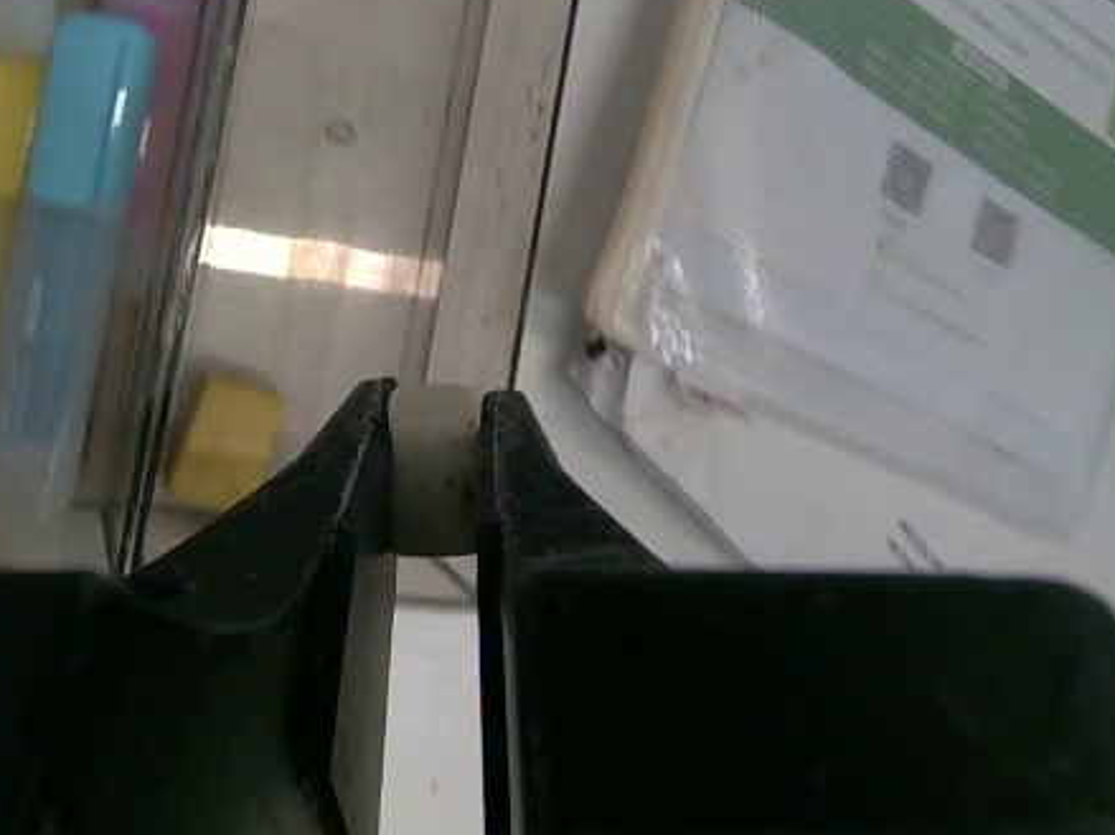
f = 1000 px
If a gradient fades the image to black at its bottom edge, which of the cap at pixel 102,67 or the small yellow block at pixel 227,453 would be dimmed more? The small yellow block
In a 1x2 grid whose cells are indexed by increasing x, which cell contains the small yellow block at pixel 227,453, column 1 or column 0? Column 0
